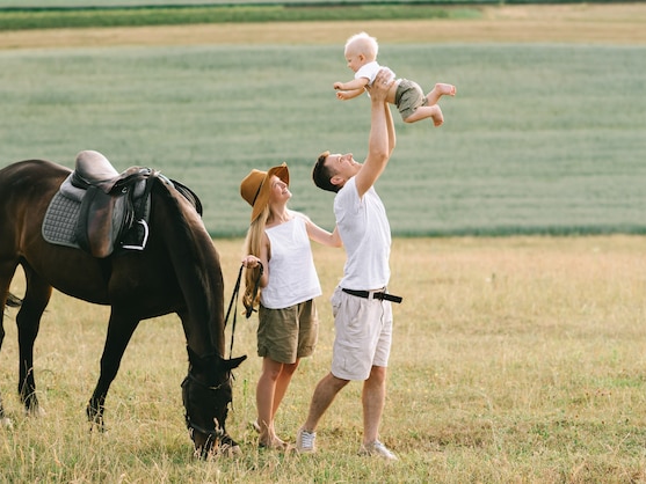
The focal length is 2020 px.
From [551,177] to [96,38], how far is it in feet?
106

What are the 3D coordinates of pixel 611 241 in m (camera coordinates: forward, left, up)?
(36.07, -5.16, 0.01)

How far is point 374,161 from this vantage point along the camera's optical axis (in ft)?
37.9

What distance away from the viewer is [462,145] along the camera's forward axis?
52.0 metres

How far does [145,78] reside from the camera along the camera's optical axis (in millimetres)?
63896

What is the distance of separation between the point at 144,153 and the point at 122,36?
27.3 meters

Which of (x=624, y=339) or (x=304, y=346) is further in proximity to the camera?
(x=624, y=339)

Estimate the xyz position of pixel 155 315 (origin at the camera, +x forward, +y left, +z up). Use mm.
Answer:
(13265, 1100, -485)

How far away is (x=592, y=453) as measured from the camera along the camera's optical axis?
12.0 meters

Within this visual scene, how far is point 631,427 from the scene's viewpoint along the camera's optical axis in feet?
43.4

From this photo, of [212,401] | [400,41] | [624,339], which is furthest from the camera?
[400,41]

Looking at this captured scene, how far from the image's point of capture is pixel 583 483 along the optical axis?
1081 centimetres

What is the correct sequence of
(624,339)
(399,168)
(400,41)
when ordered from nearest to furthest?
1. (624,339)
2. (399,168)
3. (400,41)

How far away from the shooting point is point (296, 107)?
58058 mm

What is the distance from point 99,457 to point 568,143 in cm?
4188

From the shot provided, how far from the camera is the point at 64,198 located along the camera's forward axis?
14.0 metres

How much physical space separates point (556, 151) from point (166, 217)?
38.6 m

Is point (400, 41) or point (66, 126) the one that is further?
point (400, 41)

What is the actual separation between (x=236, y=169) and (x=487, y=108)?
1291 cm

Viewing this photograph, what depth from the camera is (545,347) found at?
18297 mm

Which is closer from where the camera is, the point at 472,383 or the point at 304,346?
the point at 304,346

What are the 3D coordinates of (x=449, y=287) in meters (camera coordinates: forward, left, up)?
(24.75, -1.55, -0.56)

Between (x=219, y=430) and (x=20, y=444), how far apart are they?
3.84 feet
